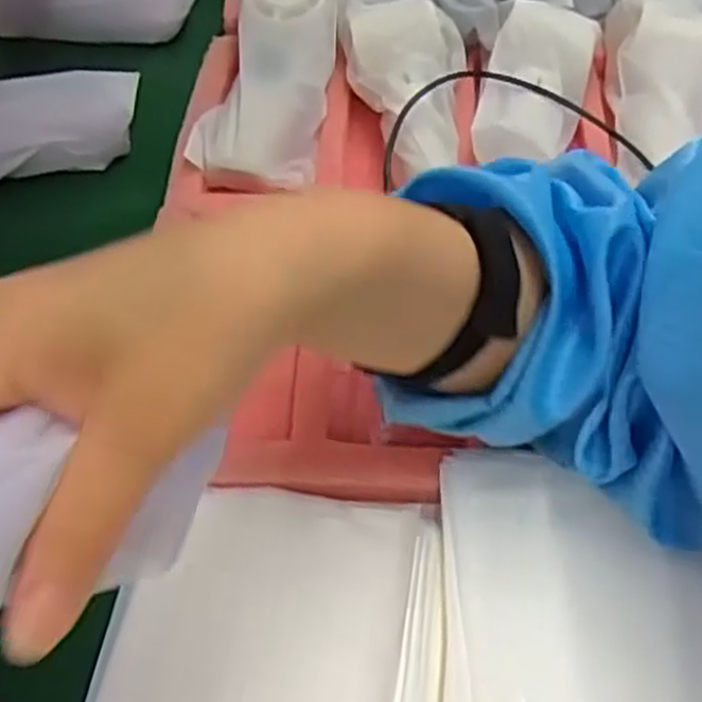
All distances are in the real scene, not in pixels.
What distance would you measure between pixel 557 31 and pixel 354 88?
0.13m

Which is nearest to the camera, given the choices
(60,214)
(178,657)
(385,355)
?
(385,355)

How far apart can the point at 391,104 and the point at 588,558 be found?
0.27m

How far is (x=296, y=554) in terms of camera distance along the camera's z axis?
0.36 m

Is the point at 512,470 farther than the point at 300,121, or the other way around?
the point at 300,121

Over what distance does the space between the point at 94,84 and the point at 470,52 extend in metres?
0.25

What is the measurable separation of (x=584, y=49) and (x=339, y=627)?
37.5cm

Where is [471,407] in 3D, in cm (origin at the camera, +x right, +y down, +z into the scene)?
(4.7, 2.2, 32.9)

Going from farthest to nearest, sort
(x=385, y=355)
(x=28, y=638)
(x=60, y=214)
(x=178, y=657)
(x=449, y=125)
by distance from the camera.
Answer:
(x=60, y=214), (x=449, y=125), (x=178, y=657), (x=385, y=355), (x=28, y=638)

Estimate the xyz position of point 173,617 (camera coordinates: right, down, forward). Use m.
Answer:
(-0.073, 0.109, 0.354)

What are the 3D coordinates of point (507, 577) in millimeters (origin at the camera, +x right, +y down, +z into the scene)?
(65, 92, 352)

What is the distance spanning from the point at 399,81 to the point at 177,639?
32.3 cm

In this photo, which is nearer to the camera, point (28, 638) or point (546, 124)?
point (28, 638)

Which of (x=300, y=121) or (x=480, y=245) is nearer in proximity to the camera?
(x=480, y=245)

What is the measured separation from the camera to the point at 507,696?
0.33m

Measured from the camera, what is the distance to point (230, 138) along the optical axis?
482 millimetres

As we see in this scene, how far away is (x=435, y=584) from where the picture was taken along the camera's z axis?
14.12 inches

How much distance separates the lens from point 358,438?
1.286ft

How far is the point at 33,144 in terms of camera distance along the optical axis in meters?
0.49

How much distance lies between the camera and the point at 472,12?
0.51 metres

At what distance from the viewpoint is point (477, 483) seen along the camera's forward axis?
1.222 ft

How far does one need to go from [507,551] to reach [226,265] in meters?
0.20

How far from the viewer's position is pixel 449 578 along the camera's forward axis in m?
0.36
